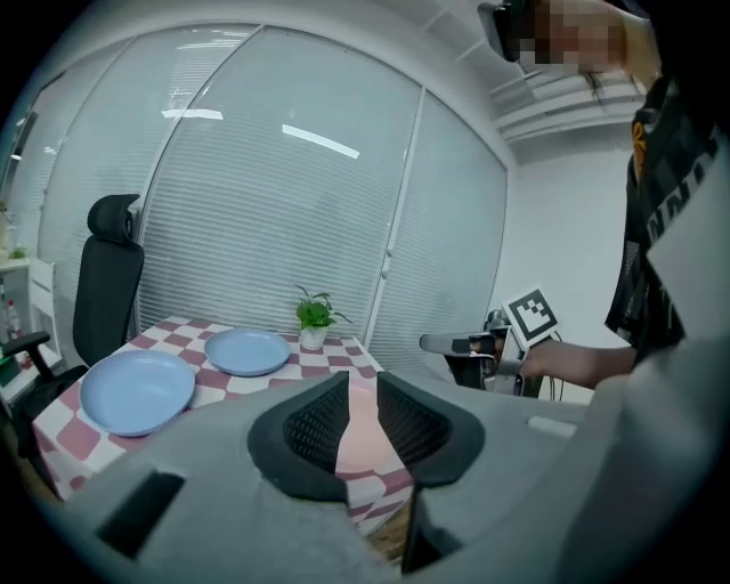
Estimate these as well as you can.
How much distance separates the camera from the pink plate at x=363, y=435?
0.282m or so.
How far does the camera sit from pixel x=434, y=399?
It's about 0.066m away.
What margin of depth does pixel x=295, y=373 have over pixel x=445, y=402?
0.368m, approximately.
Estimate the camera's range to pixel x=236, y=359.
About 0.390m from the camera.
From the camera, how far is pixel x=343, y=256?
The depth is 0.744m.
Q: distance between pixel x=434, y=399 and the pink plate at x=363, y=435?
0.325m or so.
